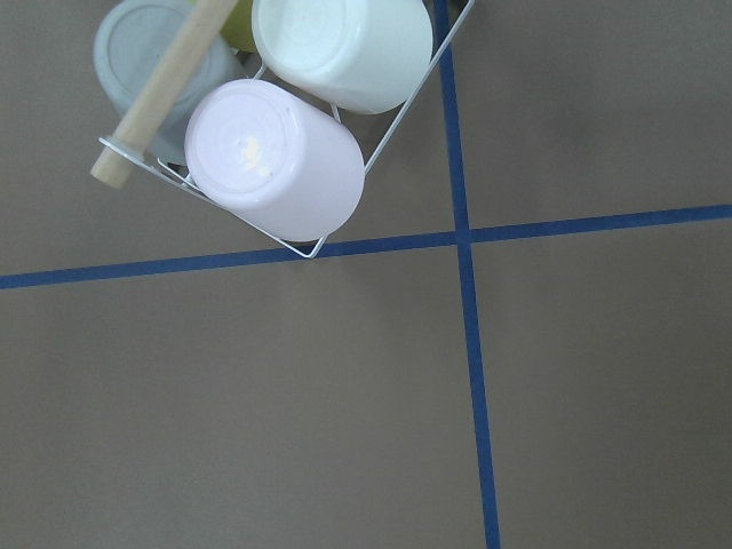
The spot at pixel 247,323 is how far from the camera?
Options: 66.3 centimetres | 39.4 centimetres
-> 39.4 centimetres
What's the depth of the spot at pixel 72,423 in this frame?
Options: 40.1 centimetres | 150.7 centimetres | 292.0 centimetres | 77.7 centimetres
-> 40.1 centimetres
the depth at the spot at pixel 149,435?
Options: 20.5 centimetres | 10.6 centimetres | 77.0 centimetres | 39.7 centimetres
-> 39.7 centimetres
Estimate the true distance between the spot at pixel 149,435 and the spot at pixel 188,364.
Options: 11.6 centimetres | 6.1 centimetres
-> 6.1 centimetres
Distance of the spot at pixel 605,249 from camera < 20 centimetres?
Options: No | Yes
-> No
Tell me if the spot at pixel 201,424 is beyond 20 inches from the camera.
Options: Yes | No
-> No
